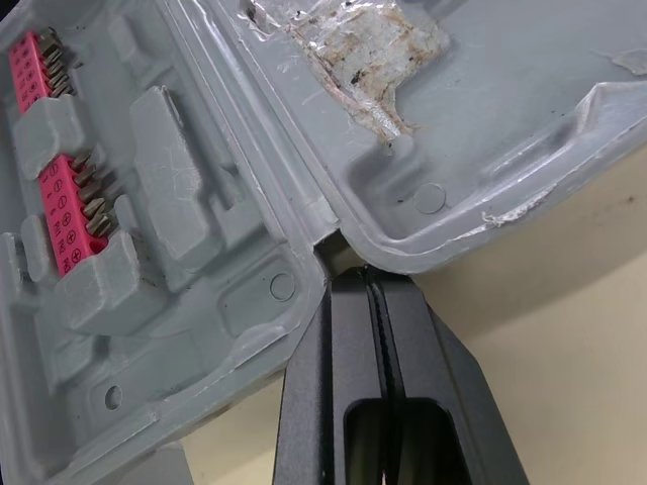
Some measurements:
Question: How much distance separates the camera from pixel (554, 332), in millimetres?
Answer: 90 mm.

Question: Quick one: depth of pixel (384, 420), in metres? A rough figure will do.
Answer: 0.06 m.

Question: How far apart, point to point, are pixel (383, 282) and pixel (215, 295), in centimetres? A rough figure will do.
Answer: 6 cm.

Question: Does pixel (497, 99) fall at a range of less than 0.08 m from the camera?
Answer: No.

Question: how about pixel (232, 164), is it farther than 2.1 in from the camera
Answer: Yes.

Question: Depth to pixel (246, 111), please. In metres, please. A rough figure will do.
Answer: 0.11 m.

